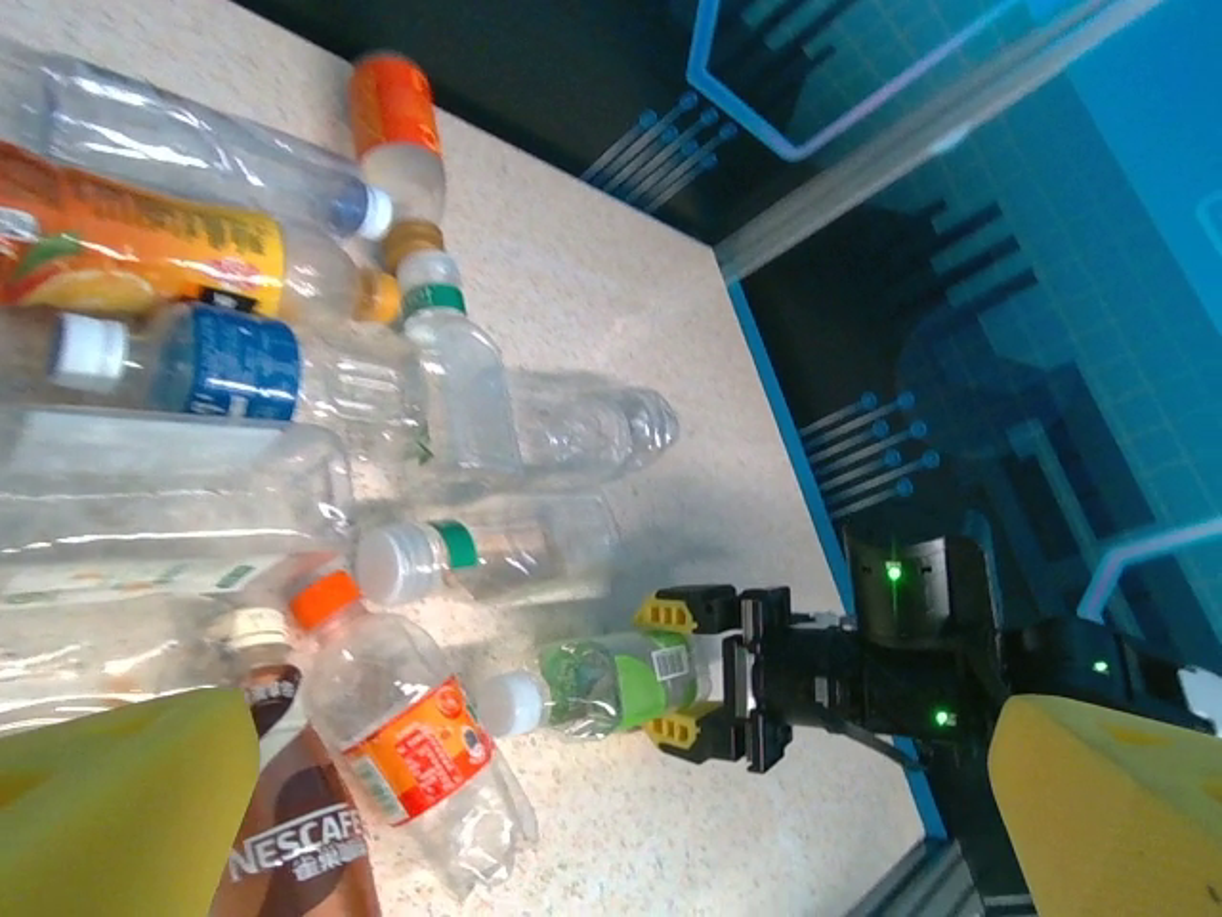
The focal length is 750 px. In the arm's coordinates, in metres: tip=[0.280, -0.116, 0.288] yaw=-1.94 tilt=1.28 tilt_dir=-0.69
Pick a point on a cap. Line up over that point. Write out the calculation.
Cap: pixel (329, 593)
Going straight down, the gripper lands at: (15, 915)
Gap right in the picture ≈ 0.060 m
Gap up in the picture ≈ 0.130 m
Picture right, in the arm's axes = (cos(yaw), sin(yaw)) = (cos(-1.94), sin(-1.94)) = (-0.361, -0.933)
Picture up, in the arm's axes = (-sin(yaw), cos(yaw)) = (0.933, -0.361)
Move = gap right * picture right + gap up * picture up = 0.060 * (-0.361, -0.933) + 0.130 * (0.933, -0.361) = (0.100, -0.103) m
Target = tip + move = (0.280, -0.116) + (0.100, -0.103) = (0.380, -0.219) m
Length of the move = sqrt(0.100^2 + (-0.103)^2) = 0.144 m
Lined up before the move (within 0.02 m)? 0.144 >= 0.02, so no
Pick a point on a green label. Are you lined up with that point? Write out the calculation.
Green label: pixel (434, 295)
Going straight down, the gripper lands at: (15, 915)
Gap right in the picture ≈ 0.066 m
Gap up in the picture ≈ 0.329 m
Picture right, in the arm's axes = (cos(yaw), sin(yaw)) = (cos(-1.94), sin(-1.94)) = (-0.361, -0.933)
Picture up, in the arm's axes = (-sin(yaw), cos(yaw)) = (0.933, -0.361)
Move = gap right * picture right + gap up * picture up = 0.066 * (-0.361, -0.933) + 0.329 * (0.933, -0.361) = (0.283, -0.180) m
Target = tip + move = (0.280, -0.116) + (0.283, -0.180) = (0.563, -0.296) m
Length of the move = sqrt(0.283^2 + (-0.180)^2) = 0.335 m
Lined up (within 0.02 m)? 0.335 >= 0.02, so no
